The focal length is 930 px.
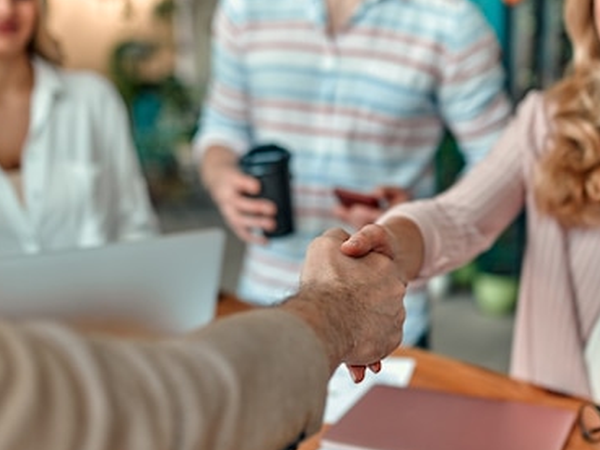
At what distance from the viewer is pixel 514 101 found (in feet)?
14.7

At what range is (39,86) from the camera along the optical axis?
8.43ft

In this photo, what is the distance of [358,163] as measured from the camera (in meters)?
2.53

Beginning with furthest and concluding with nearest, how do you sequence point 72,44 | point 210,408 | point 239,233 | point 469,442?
point 72,44 → point 239,233 → point 469,442 → point 210,408

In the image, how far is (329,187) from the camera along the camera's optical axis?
256 centimetres

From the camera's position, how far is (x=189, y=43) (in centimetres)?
752

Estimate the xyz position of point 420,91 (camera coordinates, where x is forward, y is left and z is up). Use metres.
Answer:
(2.48, -0.32, 0.36)

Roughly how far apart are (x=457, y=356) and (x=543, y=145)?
2.70 meters

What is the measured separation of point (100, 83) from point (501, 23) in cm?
233

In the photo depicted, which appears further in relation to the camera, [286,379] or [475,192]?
[475,192]

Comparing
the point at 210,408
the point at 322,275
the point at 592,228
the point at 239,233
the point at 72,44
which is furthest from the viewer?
the point at 72,44

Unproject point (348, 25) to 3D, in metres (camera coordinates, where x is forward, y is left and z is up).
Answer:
(2.55, -0.13, 0.55)

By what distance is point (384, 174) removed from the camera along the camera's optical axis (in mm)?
2527

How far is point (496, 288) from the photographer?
493 cm

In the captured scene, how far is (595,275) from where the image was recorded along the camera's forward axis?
187 centimetres

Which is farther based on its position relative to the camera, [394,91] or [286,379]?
[394,91]

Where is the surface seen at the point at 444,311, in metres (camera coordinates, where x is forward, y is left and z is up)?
(5.10, -0.80, -0.47)

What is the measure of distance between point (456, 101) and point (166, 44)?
531cm

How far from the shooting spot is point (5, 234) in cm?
246

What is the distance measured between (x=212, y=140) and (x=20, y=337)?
201 centimetres

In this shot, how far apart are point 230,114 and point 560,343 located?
1264mm

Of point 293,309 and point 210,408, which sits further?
point 293,309

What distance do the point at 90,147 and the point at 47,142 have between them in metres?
0.12
